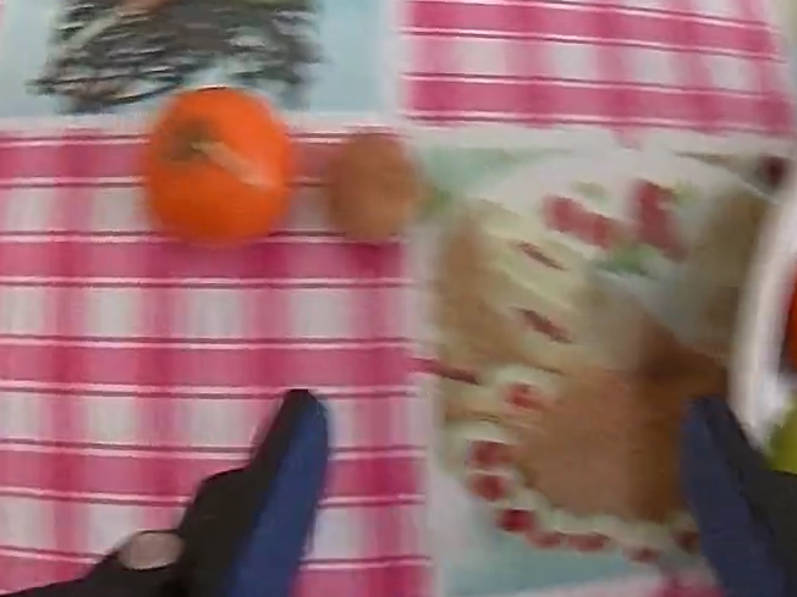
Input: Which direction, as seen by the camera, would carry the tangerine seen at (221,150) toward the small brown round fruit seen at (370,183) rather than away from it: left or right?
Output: Right.
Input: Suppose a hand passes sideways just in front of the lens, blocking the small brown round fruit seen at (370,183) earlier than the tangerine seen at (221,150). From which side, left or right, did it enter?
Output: Right.
